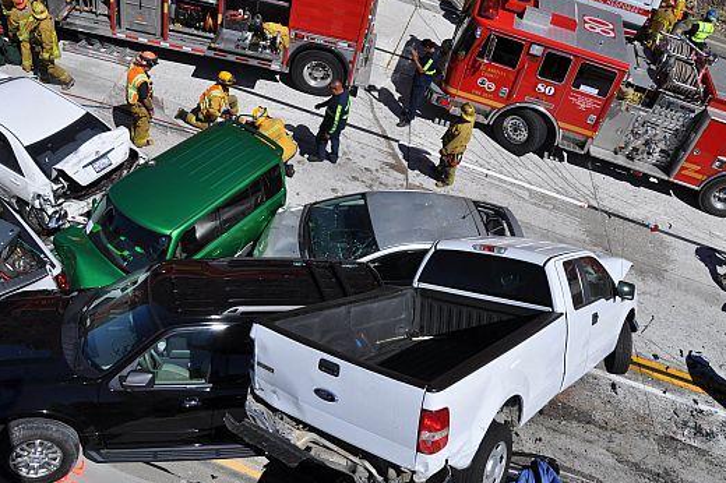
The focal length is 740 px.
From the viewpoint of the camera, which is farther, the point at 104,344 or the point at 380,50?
the point at 380,50

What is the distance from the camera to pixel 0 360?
7054mm

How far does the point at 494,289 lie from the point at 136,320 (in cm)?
379

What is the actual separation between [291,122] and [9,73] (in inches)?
201

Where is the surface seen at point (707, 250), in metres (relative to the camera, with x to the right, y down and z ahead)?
(6.06, 0.16, 13.02)

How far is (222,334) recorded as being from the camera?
712 centimetres

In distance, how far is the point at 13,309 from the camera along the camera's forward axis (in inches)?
305

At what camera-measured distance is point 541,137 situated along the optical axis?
543 inches

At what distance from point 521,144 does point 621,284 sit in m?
5.59

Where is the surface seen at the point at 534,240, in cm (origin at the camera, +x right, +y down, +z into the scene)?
(219, -1, 950)

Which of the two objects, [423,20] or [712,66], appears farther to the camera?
[423,20]

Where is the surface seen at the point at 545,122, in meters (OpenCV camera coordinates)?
(3.37, -2.20, 13.66)

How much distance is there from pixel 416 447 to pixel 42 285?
493cm

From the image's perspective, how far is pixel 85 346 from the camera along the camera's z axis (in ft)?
24.0

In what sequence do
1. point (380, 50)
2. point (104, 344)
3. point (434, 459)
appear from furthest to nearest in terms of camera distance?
point (380, 50) > point (104, 344) > point (434, 459)

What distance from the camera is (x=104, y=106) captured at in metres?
13.1

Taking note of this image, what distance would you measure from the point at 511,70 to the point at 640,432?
6.81 metres

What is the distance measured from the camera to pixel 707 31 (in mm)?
17717

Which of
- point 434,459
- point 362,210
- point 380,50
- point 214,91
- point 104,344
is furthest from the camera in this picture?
point 380,50

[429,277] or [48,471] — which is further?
[429,277]

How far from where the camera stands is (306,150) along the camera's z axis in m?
13.1

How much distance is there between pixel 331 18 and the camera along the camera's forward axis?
13447 millimetres

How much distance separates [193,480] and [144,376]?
141 centimetres
